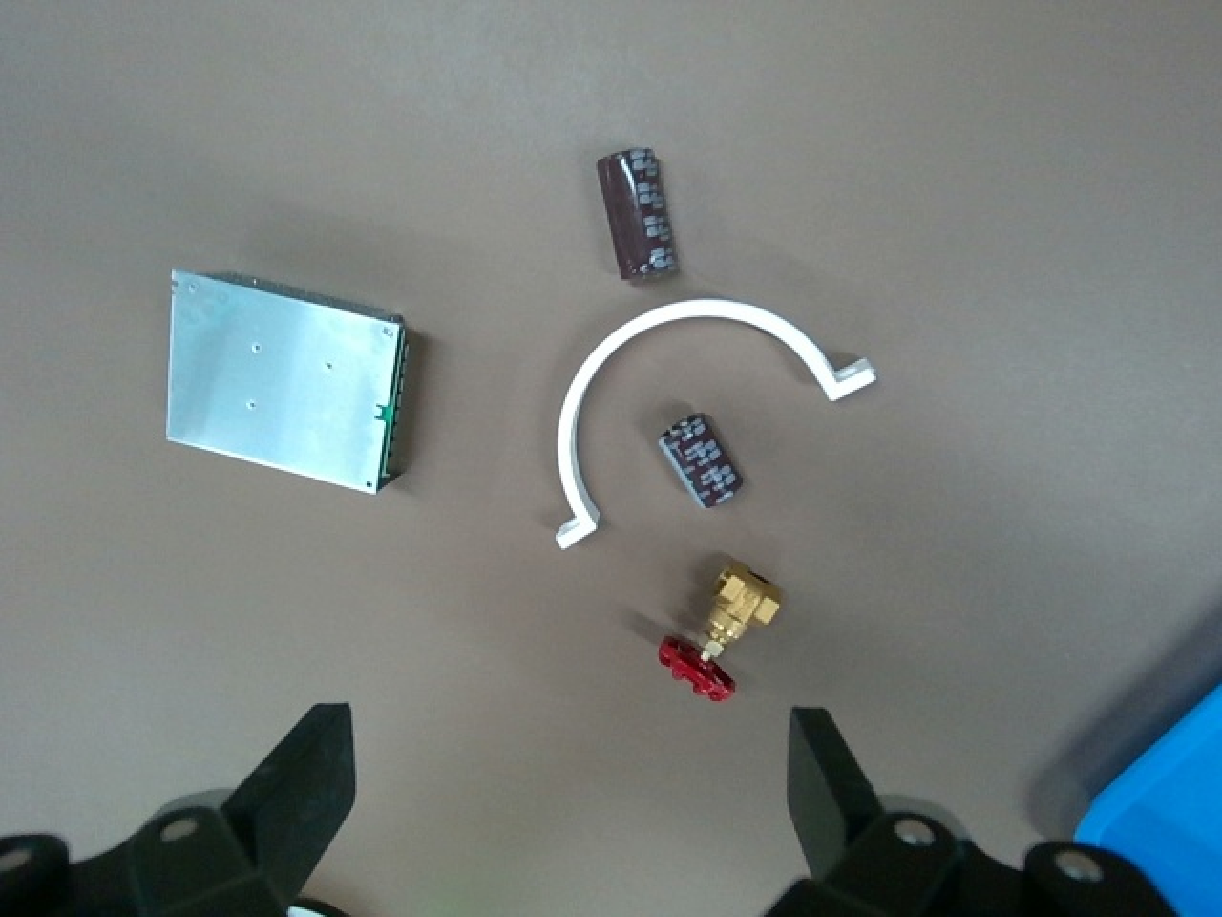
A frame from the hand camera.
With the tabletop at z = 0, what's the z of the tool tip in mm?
280 millimeters
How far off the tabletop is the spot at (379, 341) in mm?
35 millimeters
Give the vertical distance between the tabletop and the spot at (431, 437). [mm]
0 millimeters
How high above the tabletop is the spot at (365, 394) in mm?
36 millimeters
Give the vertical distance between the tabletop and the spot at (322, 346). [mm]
36 millimeters
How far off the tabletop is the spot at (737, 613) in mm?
25 millimeters
